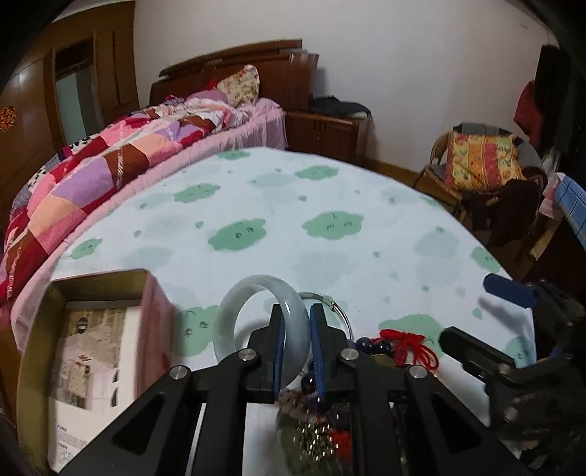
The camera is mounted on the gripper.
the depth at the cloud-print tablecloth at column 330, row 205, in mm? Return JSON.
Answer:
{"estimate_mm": 275}
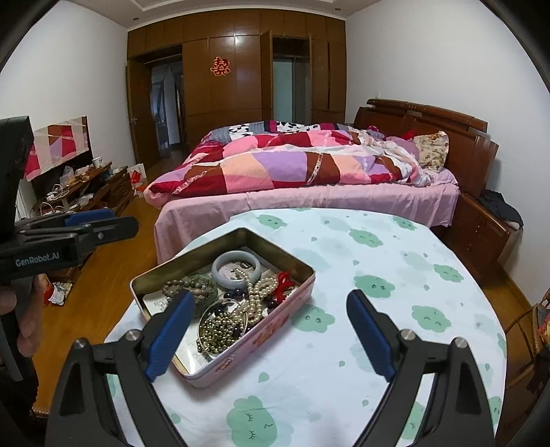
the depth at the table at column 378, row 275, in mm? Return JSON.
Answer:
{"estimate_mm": 300}
